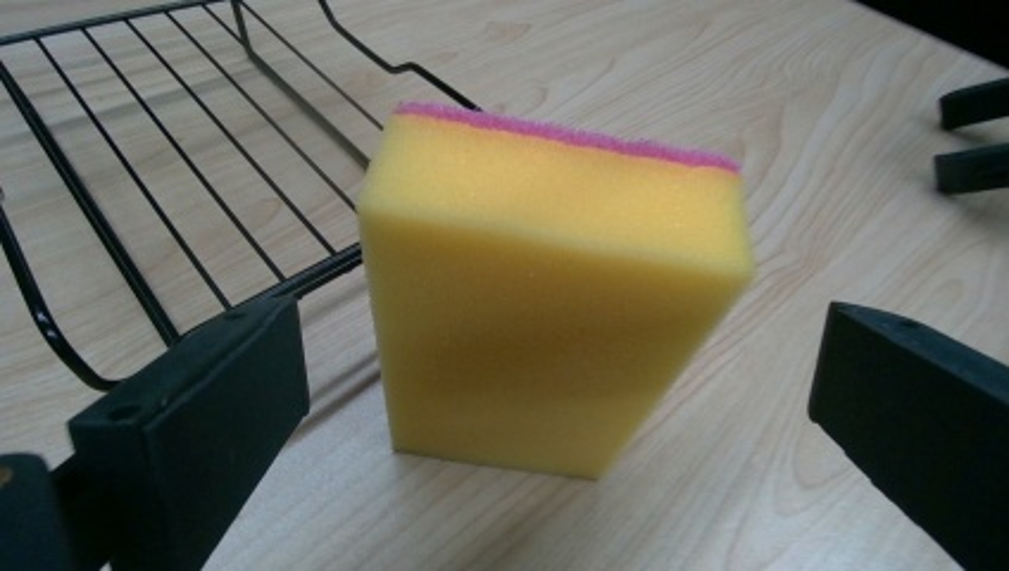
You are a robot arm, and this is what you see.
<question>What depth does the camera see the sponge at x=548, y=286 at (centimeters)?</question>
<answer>approximately 9.4 cm</answer>
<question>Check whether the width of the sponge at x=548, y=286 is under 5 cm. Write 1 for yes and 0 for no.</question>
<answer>0</answer>
